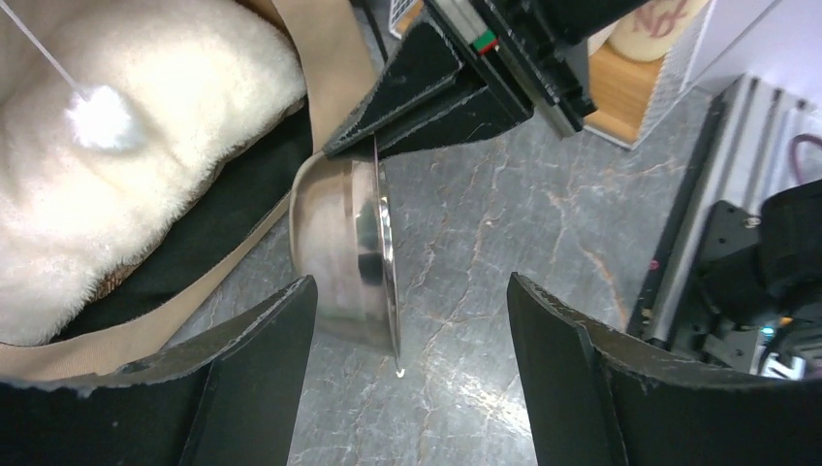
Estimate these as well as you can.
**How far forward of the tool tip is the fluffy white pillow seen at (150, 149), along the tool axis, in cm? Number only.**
14.9

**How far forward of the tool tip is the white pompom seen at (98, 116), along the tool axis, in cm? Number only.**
12.9

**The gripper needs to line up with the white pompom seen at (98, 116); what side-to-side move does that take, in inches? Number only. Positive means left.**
7.3

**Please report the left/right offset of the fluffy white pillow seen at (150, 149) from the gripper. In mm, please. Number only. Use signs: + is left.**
184

